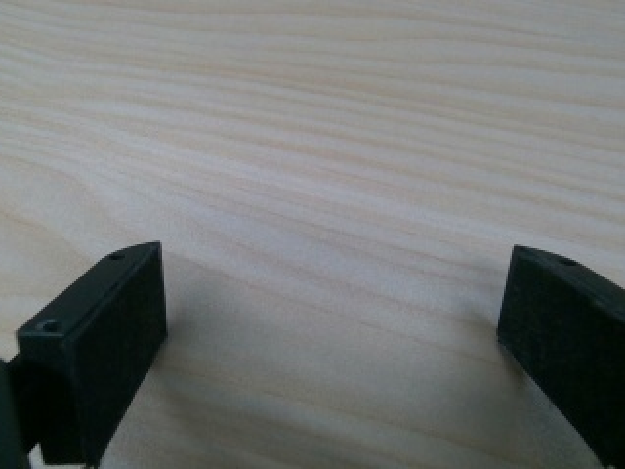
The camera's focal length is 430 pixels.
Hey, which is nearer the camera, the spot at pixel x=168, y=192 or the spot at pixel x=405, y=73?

spot at pixel x=168, y=192

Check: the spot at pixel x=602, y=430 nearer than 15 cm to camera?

yes

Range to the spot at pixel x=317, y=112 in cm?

13.6

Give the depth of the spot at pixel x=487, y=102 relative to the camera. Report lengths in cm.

14.1

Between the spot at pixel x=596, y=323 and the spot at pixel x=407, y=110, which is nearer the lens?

spot at pixel x=596, y=323

